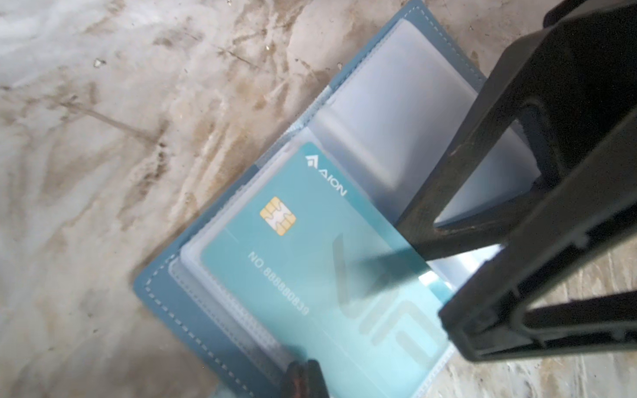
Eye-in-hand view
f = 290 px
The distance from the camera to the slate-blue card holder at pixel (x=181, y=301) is 0.09 metres.
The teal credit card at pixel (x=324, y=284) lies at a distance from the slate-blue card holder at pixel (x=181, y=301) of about 0.05 metres.
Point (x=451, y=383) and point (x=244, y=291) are 0.09 metres apart.
